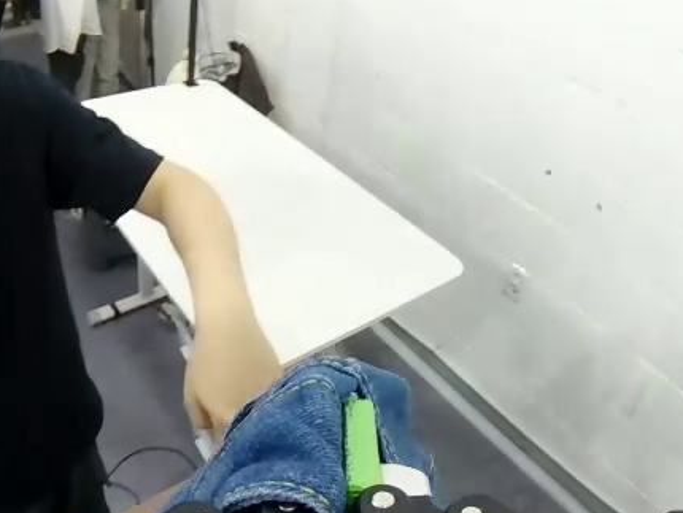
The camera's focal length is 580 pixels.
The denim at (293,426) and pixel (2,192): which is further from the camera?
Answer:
Pixel (2,192)
